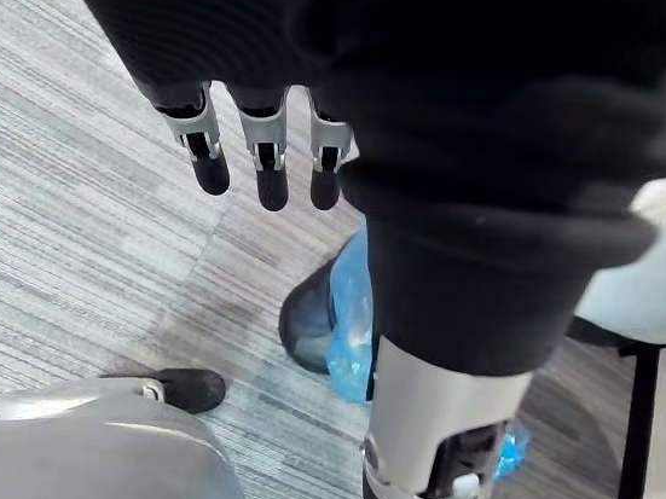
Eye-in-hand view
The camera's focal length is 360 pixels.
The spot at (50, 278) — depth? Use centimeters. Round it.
50
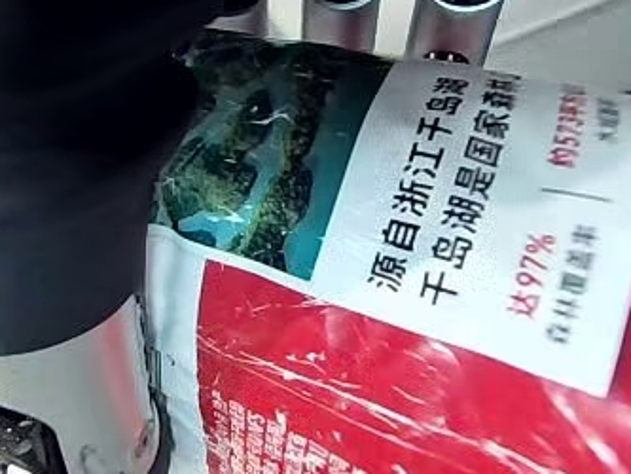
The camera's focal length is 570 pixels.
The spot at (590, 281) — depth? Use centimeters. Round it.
8
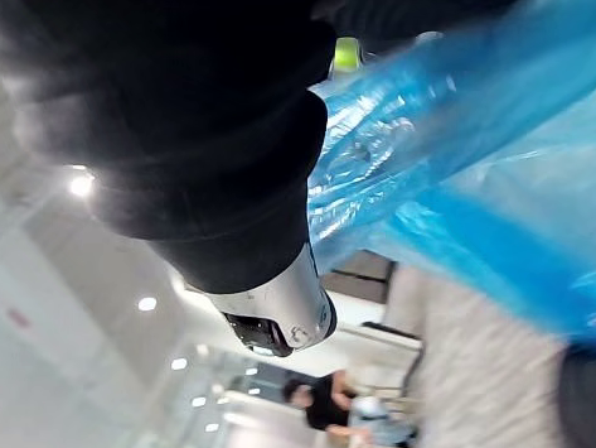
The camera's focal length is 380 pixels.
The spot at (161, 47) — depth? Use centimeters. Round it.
9
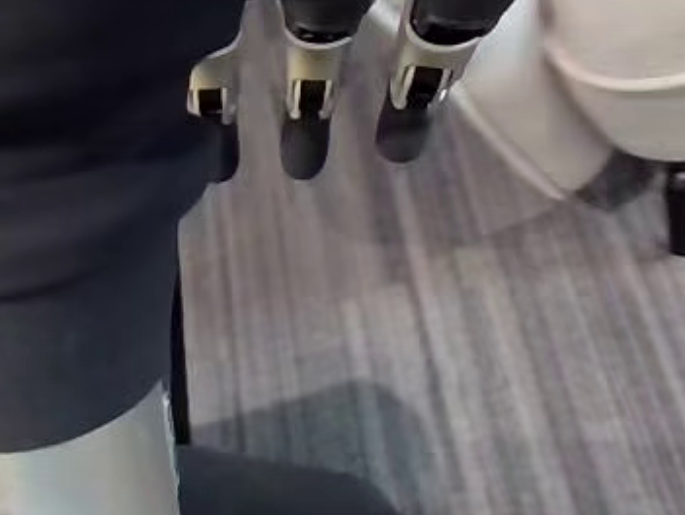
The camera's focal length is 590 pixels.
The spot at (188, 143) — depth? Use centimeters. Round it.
6
